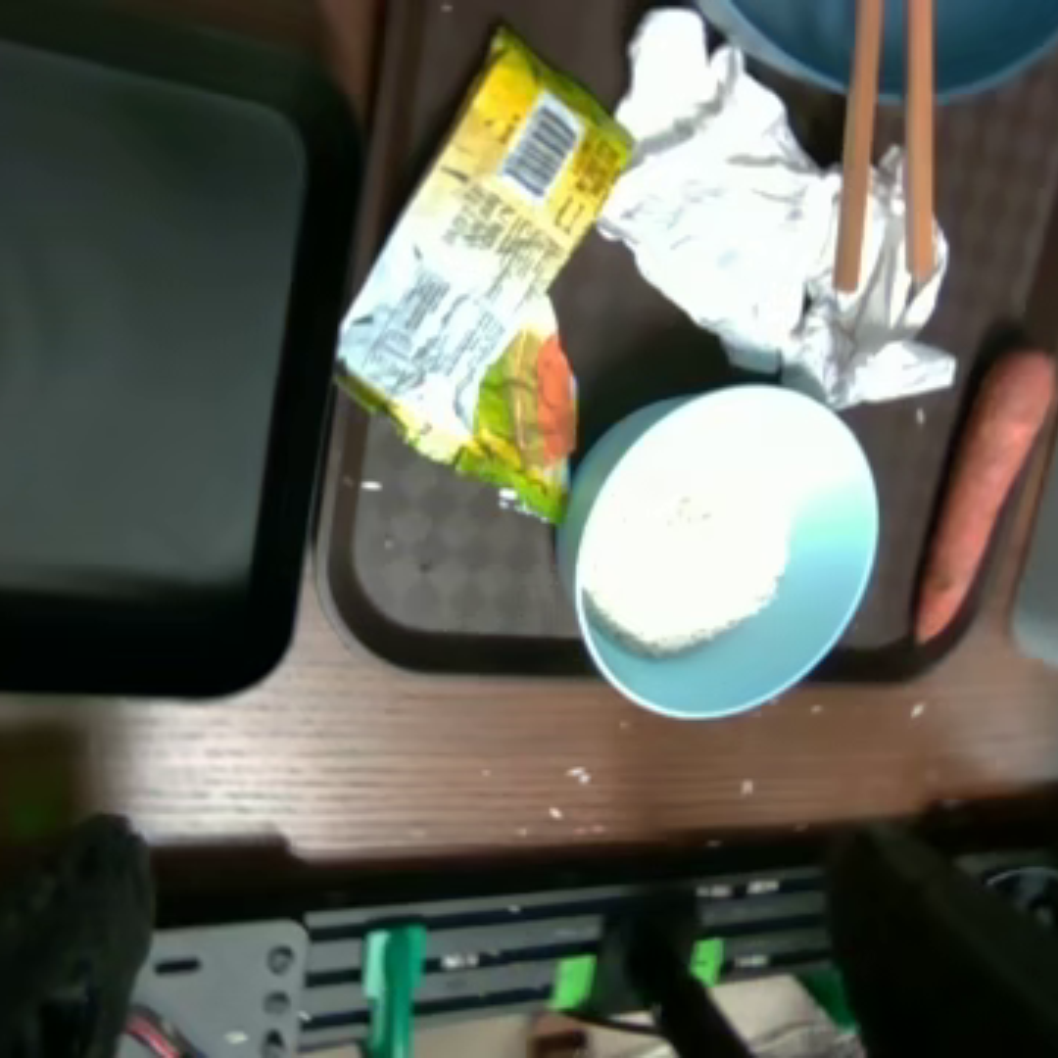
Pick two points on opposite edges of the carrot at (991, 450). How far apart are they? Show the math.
Actual span ≈ 12.6 cm
Edges: (914, 629), (1035, 351)
Apparent span = √((1035 - 914)² + (629 - 351)²) = 303 px
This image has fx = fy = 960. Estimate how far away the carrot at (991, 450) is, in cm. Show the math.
Distance = focal length × actual span / apparent span = 960 × 12.6 / 303 = 39.9 cm
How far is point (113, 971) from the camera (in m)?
0.090
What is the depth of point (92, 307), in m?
0.282
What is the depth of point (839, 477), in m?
0.345
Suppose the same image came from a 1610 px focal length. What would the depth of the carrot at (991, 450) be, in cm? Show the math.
Distance = focal length × actual span / apparent span = 1610 × 12.6 / 303 = 67.0 cm
